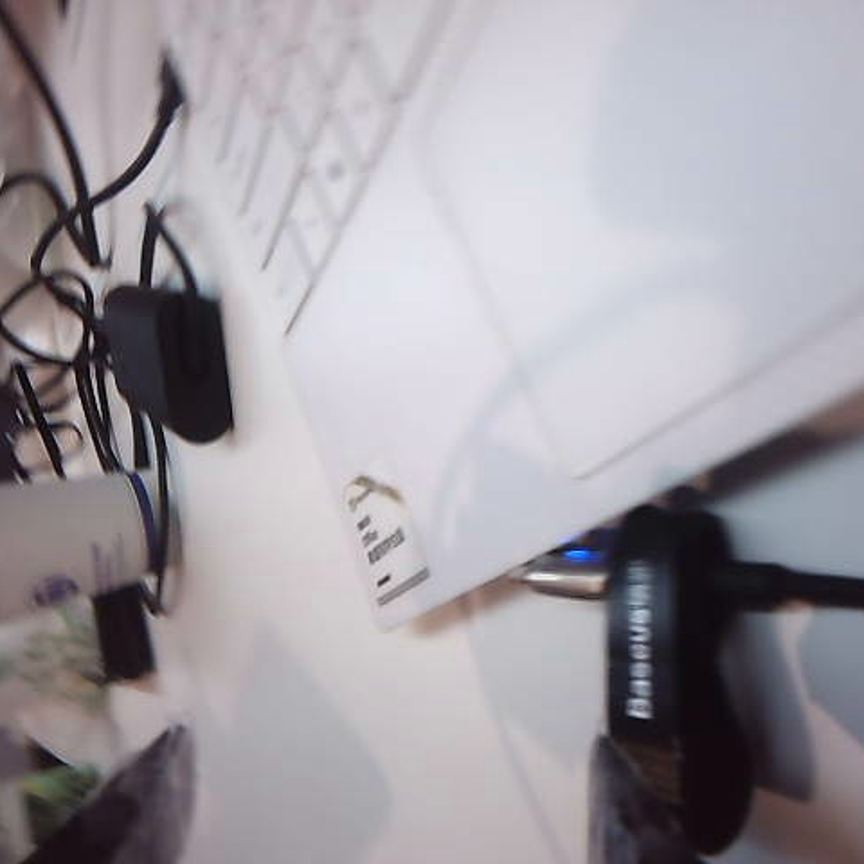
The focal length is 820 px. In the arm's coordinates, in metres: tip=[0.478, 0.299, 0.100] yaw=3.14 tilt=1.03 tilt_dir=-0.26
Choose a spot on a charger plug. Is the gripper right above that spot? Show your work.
Charger plug: at (672, 684)
Spot straight below the gripper: (642, 651)
Offset right in the image ≈ 0.006 m
Offset up in the image ≈ -0.002 m
Image right, in the arm's axes = (cos(yaw), sin(yaw)) = (cos(3.14), sin(3.14)) = (-1.000, 0.002)
Image up, in the arm's axes = (-sin(yaw), cos(yaw)) = (-0.002, -1.000)
Move = offset right × image right + offset up × image up = 0.006 × (-1.000, 0.002) + (-0.002) × (-0.002, -1.000) = (-0.006, 0.002) m
Goal = tip + move = (0.478, 0.299) + (-0.006, 0.002) = (0.472, 0.301) m
Distance to move = √((-0.006)² + 0.002²) = 0.006 m
Lined up (within 0.02 m)? 0.006 < 0.02, so yes
